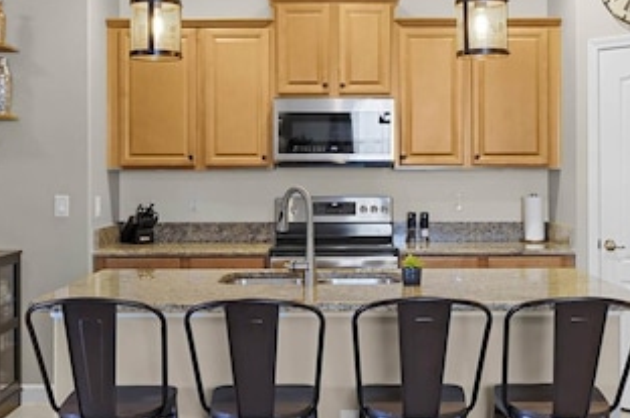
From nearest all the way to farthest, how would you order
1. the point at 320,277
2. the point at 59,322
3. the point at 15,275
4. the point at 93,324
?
the point at 93,324 < the point at 59,322 < the point at 320,277 < the point at 15,275

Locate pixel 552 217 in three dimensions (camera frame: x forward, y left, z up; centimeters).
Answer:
(570, -155, -5)

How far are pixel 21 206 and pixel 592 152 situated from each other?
335 cm

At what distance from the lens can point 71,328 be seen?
2.70 metres

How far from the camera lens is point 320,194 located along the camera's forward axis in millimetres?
5869

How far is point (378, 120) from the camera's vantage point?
18.0 feet

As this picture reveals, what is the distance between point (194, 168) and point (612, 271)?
2629 millimetres

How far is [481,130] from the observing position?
5522 millimetres

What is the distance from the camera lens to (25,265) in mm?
5209

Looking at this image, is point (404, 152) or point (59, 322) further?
point (404, 152)

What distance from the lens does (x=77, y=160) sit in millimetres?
5211

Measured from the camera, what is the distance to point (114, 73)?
5.54 metres

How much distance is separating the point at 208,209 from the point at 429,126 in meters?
1.57

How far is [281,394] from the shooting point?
292 centimetres

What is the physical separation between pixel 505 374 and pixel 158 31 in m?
1.70

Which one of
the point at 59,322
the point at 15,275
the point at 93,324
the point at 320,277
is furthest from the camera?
the point at 15,275

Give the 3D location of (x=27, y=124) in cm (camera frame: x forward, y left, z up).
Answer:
(522, 168, 50)

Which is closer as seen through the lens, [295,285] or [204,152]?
[295,285]

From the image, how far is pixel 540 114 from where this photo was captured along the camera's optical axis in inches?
216

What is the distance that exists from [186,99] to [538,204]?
7.64 ft

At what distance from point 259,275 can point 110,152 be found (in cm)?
217

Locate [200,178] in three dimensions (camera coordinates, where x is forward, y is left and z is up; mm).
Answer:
(5906, 758, 203)

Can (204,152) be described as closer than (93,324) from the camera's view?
No
